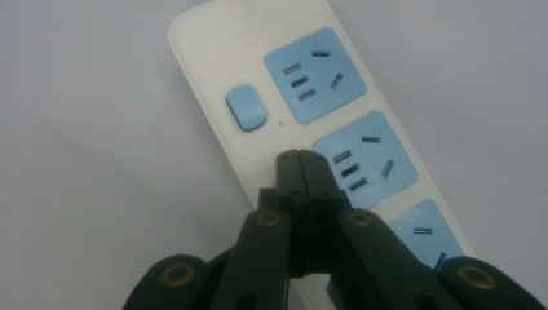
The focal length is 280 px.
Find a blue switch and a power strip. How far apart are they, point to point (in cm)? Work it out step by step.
Blue switch: at (244, 101), depth: about 11.2 cm
Power strip: at (288, 93), depth: about 11.5 cm
Gap in the image plane: about 1.8 cm
Depth gap = 11.5 - 11.2 = 0.3 cm
Straight-line distance = sqrt(gap in the image plane^2 + depth gap^2) = sqrt(1.8^2 + 0.3^2) = 1.8 cm
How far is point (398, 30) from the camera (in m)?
0.16
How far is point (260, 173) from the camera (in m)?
0.11
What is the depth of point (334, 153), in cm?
11.3
